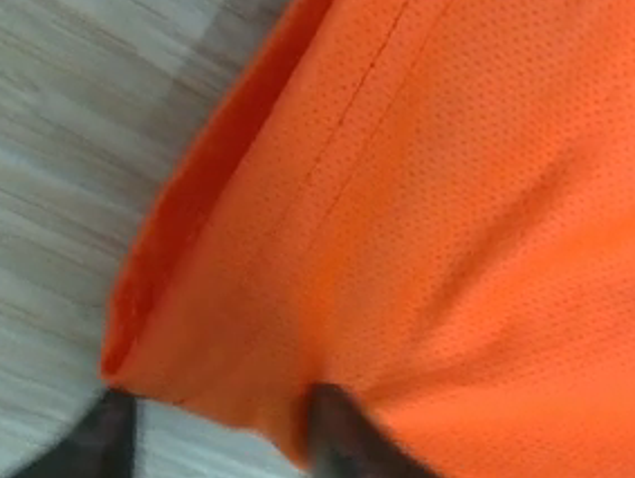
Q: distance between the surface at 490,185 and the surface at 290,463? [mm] 63
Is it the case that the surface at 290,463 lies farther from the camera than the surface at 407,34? yes
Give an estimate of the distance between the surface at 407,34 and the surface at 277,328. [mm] 50
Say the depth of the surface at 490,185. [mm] 147
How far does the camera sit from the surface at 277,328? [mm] 144
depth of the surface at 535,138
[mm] 146
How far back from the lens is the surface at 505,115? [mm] 144
